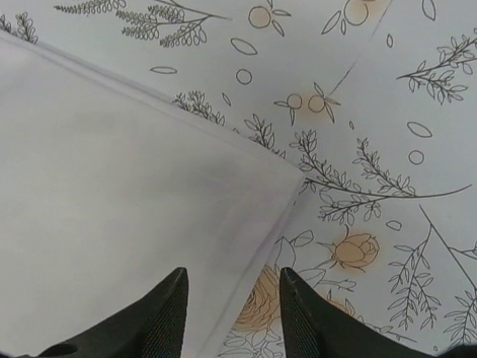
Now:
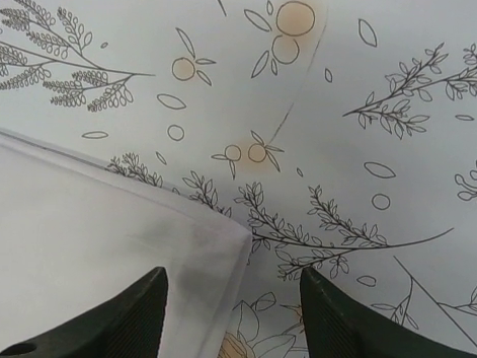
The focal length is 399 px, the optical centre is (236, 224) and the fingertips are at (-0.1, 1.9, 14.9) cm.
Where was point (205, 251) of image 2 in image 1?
[256, 189]
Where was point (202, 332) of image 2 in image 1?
[243, 265]
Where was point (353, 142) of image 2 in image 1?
[401, 103]
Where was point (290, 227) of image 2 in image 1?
[335, 173]
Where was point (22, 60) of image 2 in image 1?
out of view
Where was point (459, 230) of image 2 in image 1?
[475, 187]
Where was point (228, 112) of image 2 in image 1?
[295, 63]
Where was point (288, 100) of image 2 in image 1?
[351, 59]
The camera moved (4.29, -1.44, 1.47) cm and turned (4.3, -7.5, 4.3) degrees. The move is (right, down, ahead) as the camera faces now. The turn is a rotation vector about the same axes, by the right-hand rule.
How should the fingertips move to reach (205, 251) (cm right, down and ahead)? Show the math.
Same point in image 1: (256, 189)
Lens distortion: small
With the camera's turn undone = (256, 189) rotated by (-4.3, 7.5, -4.3) degrees = (307, 215)
Disparity in x = 307 - 205 = 102 px
Pixels from centre = 307 - 236 = 71 px
Depth = (focal length * move right - pixels from centre * move ahead) / disparity = (399 * 4.29 - 71 * 1.47) / 102 = (1711.71 - 104.37) / 102 = 1607.34 / 102 = 15.8 cm
Right of the camera = (x - centre x) * depth / focal length = (205 - 236) * 15.8 / 399 = -1.2 cm
Down from the camera = (y - centre y) * depth / focal length = (251 - 224) * 15.8 / 399 = 1.1 cm
Offset = (right, down, depth) - fingertips = (-1.2, 1.1, 15.8) - (-0.1, 1.9, 14.9) = (-1.1, -0.8, 0.9) cm
Would the fingertips close on that exact spot? maybe
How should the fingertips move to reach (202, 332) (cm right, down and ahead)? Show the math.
Same point in image 1: (243, 265)
Lens distortion: small
With the camera's turn undone = (243, 265) rotated by (-4.3, 7.5, -4.3) degrees = (300, 294)
Disparity in x = 300 - 202 = 98 px
Pixels from centre = 300 - 236 = 64 px
Depth = (focal length * move right - pixels from centre * move ahead) / disparity = (399 * 4.29 - 64 * 1.47) / 98 = (1711.71 - 94.08) / 98 = 1617.63 / 98 = 16.5 cm
Right of the camera = (x - centre x) * depth / focal length = (202 - 236) * 16.5 / 399 = -1.4 cm
Down from the camera = (y - centre y) * depth / focal length = (332 - 224) * 16.5 / 399 = 4.5 cm
Offset = (right, down, depth) - fingertips = (-1.4, 4.5, 16.5) - (-0.1, 1.9, 14.9) = (-1.3, 2.6, 1.6) cm
Would the fingertips close on that exact spot? no
